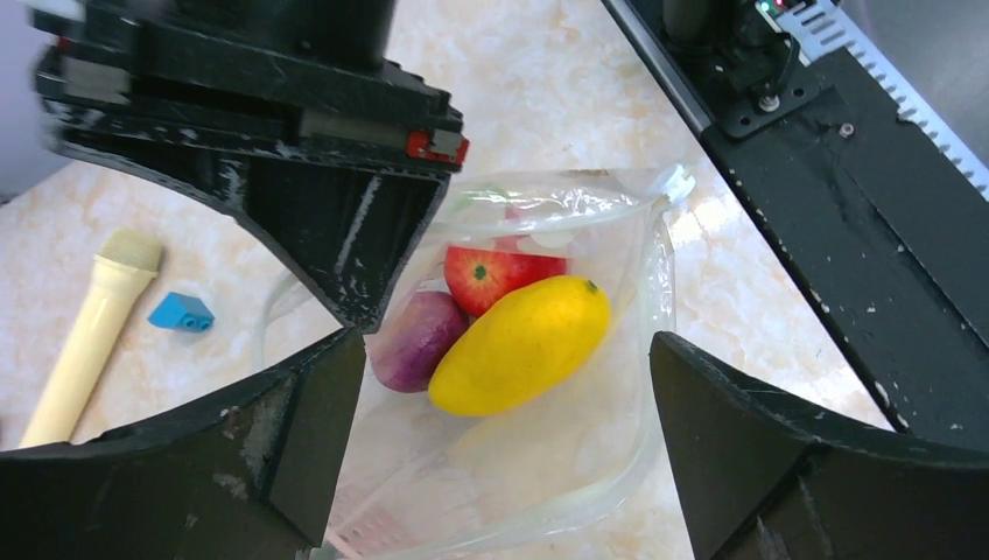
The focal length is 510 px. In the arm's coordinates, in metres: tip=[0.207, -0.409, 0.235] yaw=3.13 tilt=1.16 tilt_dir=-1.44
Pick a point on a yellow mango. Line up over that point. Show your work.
Yellow mango: at (521, 345)
Spot straight below the gripper: (577, 378)
Offset right in the picture: about -0.023 m
Offset up in the picture: about 0.015 m
Picture right, in the arm's axes = (cos(yaw), sin(yaw)) = (cos(3.13), sin(3.13)) = (-1.000, 0.012)
Picture up, in the arm's axes = (-sin(yaw), cos(yaw)) = (-0.012, -1.000)
Move = offset right * picture right + offset up * picture up = -0.023 * (-1.000, 0.012) + 0.015 * (-0.012, -1.000) = (0.023, -0.015) m
New position = tip + move = (0.207, -0.409) + (0.023, -0.015) = (0.230, -0.424) m
Length of the move = sqrt(0.023^2 + (-0.015)^2) = 0.027 m
Lined up to begin with (within 0.02 m)? 0.027 >= 0.02, so no
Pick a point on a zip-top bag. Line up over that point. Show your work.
Zip-top bag: at (547, 461)
Spot straight below the gripper: (577, 378)
Offset right in the picture: about -0.039 m
Offset up in the picture: about -0.048 m
Picture right, in the arm's axes = (cos(yaw), sin(yaw)) = (cos(3.13), sin(3.13)) = (-1.000, 0.012)
Picture up, in the arm's axes = (-sin(yaw), cos(yaw)) = (-0.012, -1.000)
Move = offset right * picture right + offset up * picture up = -0.039 * (-1.000, 0.012) + (-0.048) * (-0.012, -1.000) = (0.040, 0.048) m
New position = tip + move = (0.207, -0.409) + (0.040, 0.048) = (0.247, -0.361) m
Length of the move = sqrt(0.040^2 + 0.048^2) = 0.062 m
Lined up to begin with (within 0.02 m)? 0.062 >= 0.02, so no
